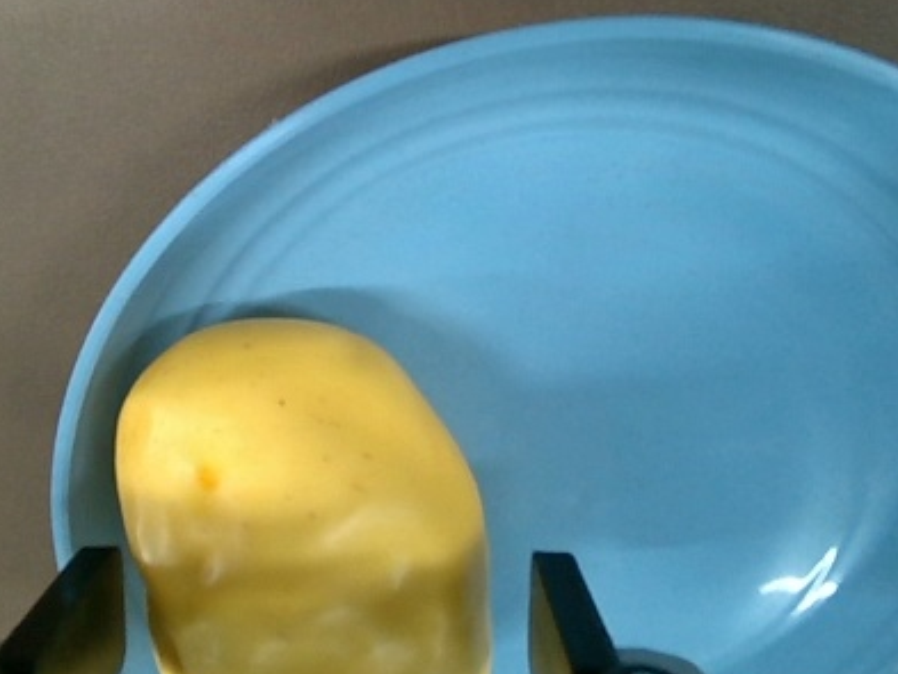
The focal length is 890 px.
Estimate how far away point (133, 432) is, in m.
0.141
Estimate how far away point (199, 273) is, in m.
0.153
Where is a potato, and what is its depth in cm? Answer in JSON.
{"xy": [307, 560], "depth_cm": 13.0}
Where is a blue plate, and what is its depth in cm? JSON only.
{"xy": [684, 330], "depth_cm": 16.4}
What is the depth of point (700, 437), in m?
0.172
